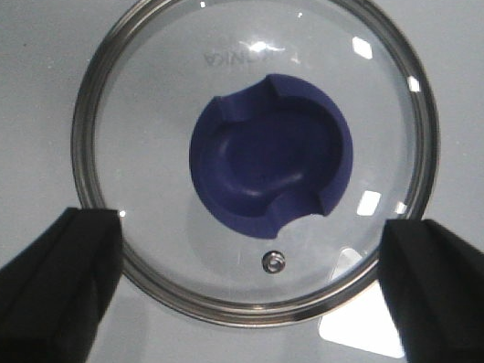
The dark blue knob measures 6.2 centimetres across.
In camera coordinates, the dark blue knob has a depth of 17.2 centimetres.
